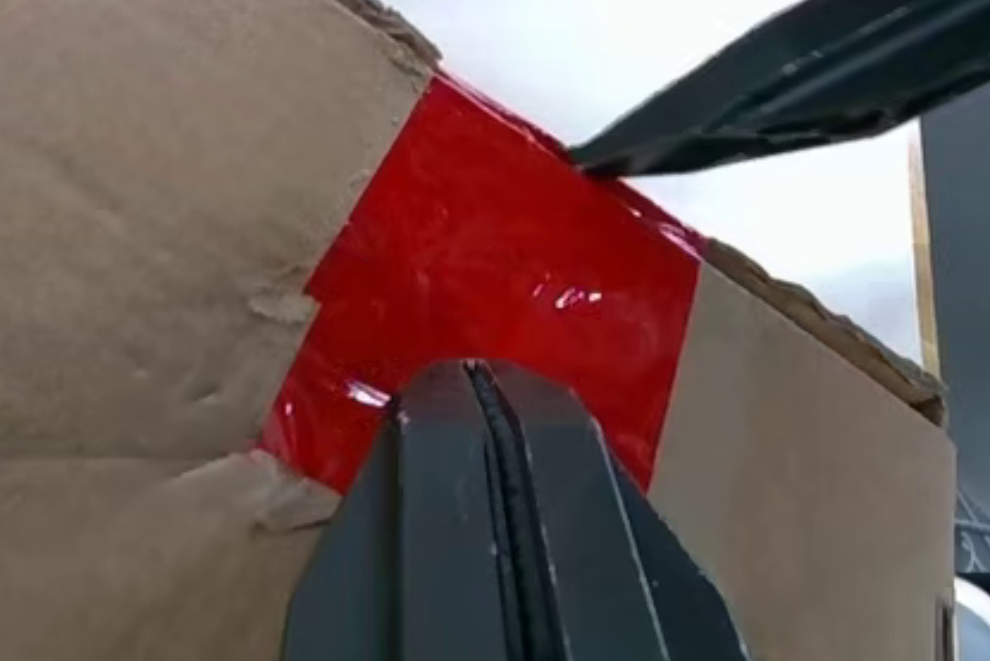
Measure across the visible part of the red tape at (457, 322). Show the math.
Real span ≈ 4.8 cm
Edge pixels: (326, 248), (659, 436)
Span in the image = √((659 − 326)² + (436 − 248)²) = 382 px
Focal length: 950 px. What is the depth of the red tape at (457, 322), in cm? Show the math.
Depth = focal length × real span ÷ span in the image = 950 × 4.8 ÷ 382 = 11.9 cm
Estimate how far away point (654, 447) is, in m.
0.118
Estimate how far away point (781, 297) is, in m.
0.138
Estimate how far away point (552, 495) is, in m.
0.068
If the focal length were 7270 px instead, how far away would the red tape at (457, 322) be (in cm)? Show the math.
Depth = focal length × real span ÷ span in the image = 7270 × 4.8 ÷ 382 = 91.4 cm
